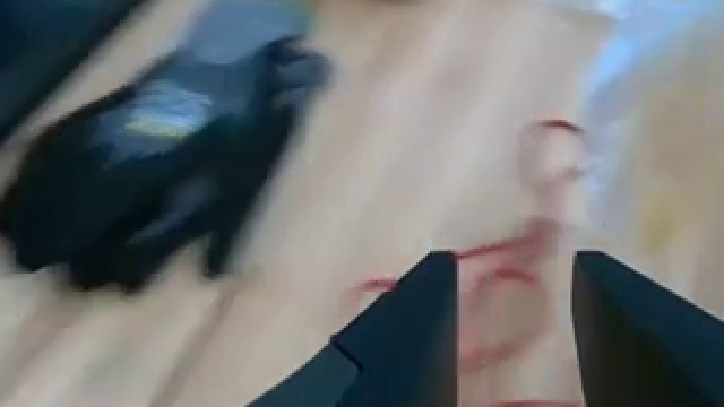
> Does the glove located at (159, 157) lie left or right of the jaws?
left
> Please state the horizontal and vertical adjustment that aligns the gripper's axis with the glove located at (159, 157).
17.5 cm to the left, then 8.0 cm down
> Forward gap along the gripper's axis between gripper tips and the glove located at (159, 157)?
28.5 cm
